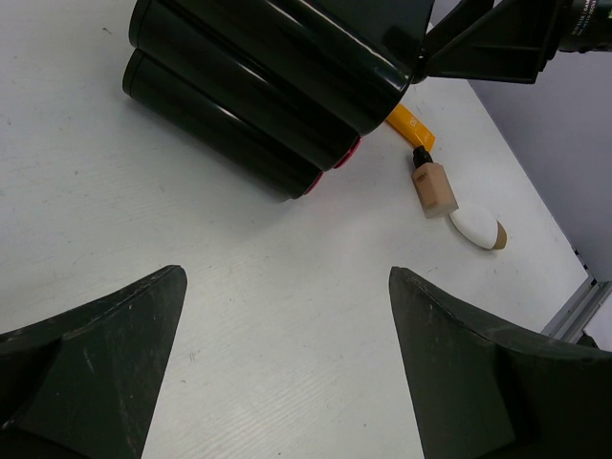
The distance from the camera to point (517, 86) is 68.5 cm.
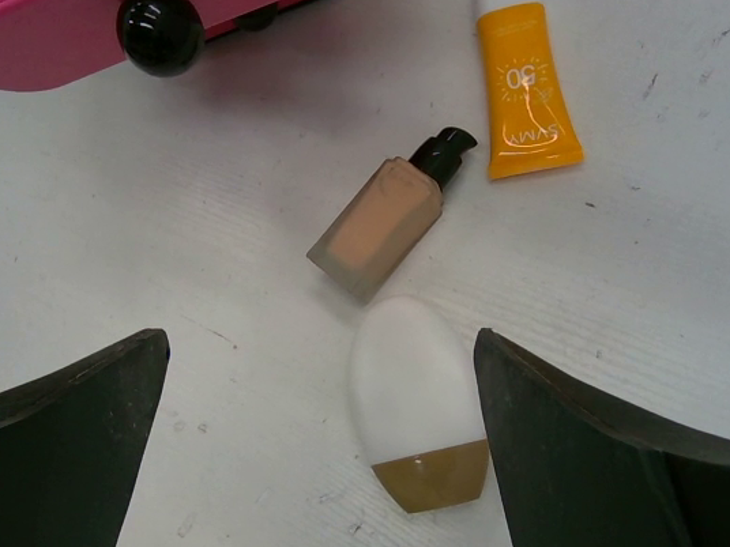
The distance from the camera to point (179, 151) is 34.1 cm.
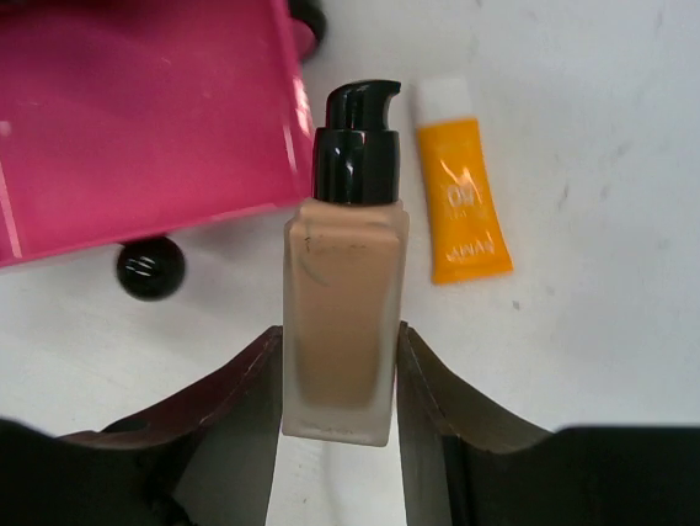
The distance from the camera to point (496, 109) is 28.9 cm.
